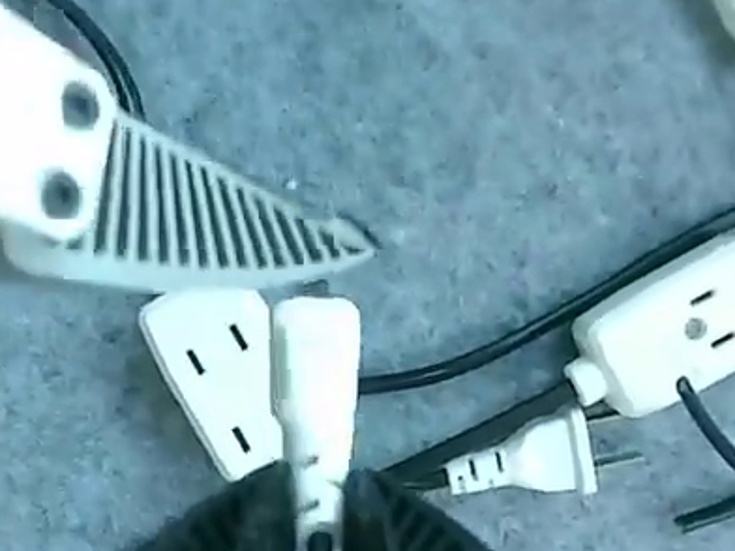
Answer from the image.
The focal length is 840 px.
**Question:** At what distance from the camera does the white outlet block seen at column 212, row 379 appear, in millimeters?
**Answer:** ~202 mm

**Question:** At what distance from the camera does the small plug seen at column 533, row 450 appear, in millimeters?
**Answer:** ~213 mm

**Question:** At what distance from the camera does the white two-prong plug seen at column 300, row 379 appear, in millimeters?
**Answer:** ~121 mm

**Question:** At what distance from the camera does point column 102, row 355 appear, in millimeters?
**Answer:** ~221 mm

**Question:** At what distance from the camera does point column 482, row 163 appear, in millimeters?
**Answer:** ~223 mm

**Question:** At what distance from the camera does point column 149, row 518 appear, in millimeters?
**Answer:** ~222 mm

